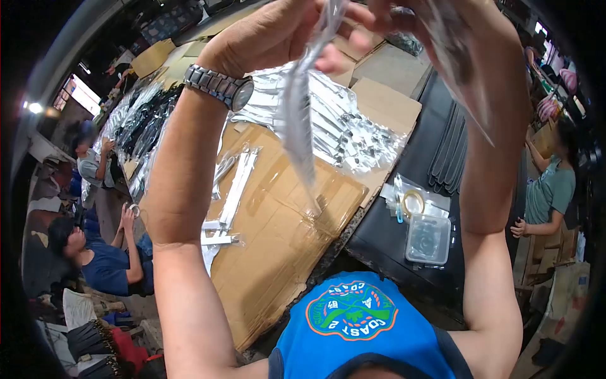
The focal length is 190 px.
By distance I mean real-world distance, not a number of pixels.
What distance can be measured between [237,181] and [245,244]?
25.1 cm

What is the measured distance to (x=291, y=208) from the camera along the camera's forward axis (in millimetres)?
664

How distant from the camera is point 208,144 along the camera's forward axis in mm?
177

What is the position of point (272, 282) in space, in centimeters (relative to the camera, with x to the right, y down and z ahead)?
(-11.4, 28.1, 59.8)

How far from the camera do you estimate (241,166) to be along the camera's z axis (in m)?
0.746

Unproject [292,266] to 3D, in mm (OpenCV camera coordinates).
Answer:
(-46, 221, 603)

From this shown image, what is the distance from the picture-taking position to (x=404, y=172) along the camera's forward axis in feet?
2.196

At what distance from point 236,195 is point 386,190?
56.4cm

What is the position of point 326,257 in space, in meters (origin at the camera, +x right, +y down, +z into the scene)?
(0.065, 0.194, 0.619)

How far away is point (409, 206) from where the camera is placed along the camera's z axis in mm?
642

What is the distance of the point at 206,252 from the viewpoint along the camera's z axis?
65.0 centimetres

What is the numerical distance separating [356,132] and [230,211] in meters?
0.563

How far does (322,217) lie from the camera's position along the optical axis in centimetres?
64.1

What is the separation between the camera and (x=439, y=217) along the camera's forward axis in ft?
1.946

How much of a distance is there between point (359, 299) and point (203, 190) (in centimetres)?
32.7

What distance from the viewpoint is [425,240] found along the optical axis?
0.564m

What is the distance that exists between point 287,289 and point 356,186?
421mm
